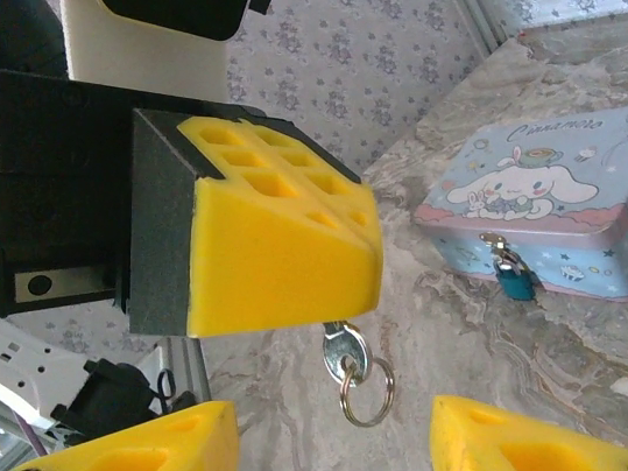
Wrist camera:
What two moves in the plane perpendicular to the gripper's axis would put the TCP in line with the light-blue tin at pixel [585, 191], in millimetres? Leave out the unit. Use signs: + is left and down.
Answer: [-171, 27]
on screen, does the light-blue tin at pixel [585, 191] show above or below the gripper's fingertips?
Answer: above
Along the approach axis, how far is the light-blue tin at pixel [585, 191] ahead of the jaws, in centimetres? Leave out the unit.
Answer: 22.2
